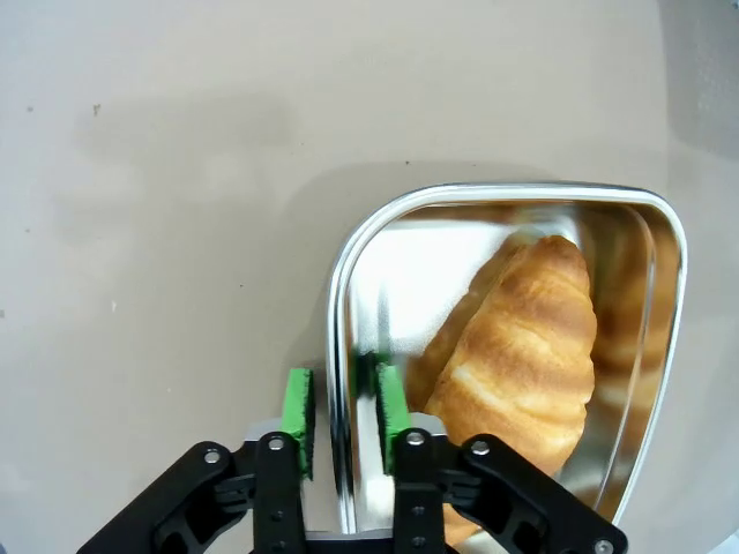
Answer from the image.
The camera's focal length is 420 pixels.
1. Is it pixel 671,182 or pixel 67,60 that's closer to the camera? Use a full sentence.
Pixel 671,182 and pixel 67,60 differ in depth, and the closer of them is pixel 67,60.
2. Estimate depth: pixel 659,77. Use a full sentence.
Pixel 659,77 is at a depth of 6.2 inches.
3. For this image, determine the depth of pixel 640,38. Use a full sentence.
Pixel 640,38 sits 6.0 inches from the camera.
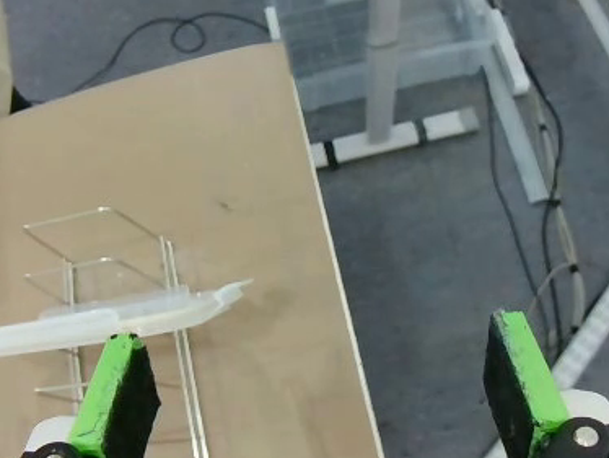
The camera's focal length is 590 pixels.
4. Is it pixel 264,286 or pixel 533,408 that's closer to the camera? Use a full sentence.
Pixel 264,286 and pixel 533,408 differ in depth, and the closer of them is pixel 533,408.
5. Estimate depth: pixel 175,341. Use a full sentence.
Pixel 175,341 is at a depth of 16.7 inches.
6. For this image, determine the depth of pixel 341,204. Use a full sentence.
Pixel 341,204 sits 54.4 inches from the camera.
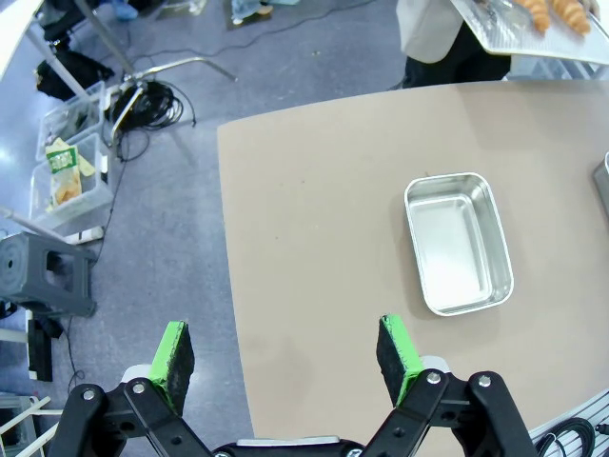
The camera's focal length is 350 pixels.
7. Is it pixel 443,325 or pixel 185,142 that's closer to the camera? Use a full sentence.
Pixel 443,325 and pixel 185,142 differ in depth, and the closer of them is pixel 443,325.
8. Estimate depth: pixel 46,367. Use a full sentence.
Pixel 46,367 is at a depth of 53.4 inches.
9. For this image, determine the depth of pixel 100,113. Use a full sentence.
Pixel 100,113 sits 62.0 inches from the camera.
